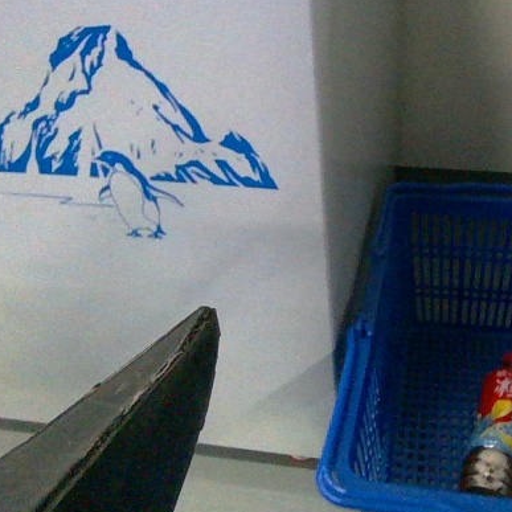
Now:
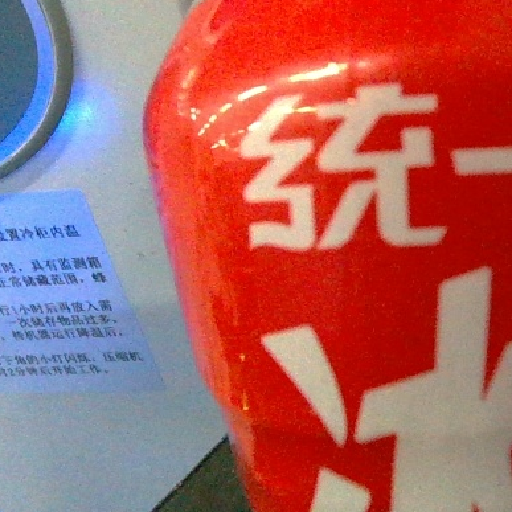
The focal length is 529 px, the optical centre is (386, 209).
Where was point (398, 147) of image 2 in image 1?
out of view
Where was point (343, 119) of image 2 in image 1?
out of view
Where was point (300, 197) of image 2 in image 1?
out of view
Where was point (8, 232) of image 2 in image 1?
out of view
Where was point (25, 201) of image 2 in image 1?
out of view
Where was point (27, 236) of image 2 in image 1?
out of view
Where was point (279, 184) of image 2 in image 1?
out of view
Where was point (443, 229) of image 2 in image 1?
out of view
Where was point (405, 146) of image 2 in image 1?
out of view
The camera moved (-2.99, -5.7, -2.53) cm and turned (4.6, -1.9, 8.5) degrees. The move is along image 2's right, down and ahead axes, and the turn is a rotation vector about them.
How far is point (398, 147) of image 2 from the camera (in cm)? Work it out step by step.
In image 1: out of view, so can't triangulate
Depth by eye ≈ 6.7 cm
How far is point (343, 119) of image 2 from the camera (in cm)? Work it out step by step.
In image 1: out of view, so can't triangulate
Depth by eye ≈ 6.8 cm
